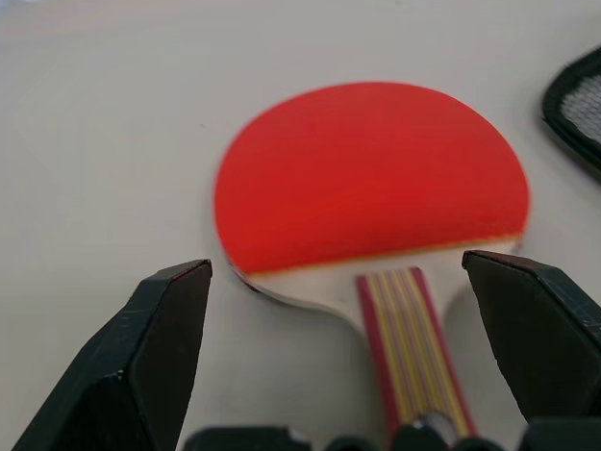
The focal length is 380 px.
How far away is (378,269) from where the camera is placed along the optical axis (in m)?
0.15

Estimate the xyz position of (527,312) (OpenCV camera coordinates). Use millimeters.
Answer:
(46, 18, 76)

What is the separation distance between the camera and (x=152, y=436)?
0.06 m

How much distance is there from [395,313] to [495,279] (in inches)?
1.98

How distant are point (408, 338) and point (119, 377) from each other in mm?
95

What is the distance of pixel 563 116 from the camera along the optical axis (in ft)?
0.62

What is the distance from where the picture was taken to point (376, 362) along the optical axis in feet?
0.41

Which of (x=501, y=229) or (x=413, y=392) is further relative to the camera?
(x=501, y=229)

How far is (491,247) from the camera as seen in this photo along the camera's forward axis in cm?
14.9

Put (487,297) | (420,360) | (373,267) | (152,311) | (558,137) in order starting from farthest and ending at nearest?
(558,137), (373,267), (420,360), (487,297), (152,311)

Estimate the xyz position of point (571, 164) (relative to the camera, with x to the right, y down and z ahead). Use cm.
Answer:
(13.6, -3.1, 18.8)

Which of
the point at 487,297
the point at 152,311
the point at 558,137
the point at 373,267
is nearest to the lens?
the point at 152,311

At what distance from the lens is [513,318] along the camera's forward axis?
81mm

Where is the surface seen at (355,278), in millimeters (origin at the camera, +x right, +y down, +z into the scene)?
(22, 21, 150)

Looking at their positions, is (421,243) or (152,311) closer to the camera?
(152,311)

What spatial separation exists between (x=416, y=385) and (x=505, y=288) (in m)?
0.05

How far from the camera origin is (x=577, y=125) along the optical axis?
184mm

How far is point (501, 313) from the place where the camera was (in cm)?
8.6

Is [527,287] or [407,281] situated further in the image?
[407,281]

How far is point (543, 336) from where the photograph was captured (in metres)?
0.07

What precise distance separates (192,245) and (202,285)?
0.10 m

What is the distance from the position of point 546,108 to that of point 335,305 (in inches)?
6.26

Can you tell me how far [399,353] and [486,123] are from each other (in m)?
0.13
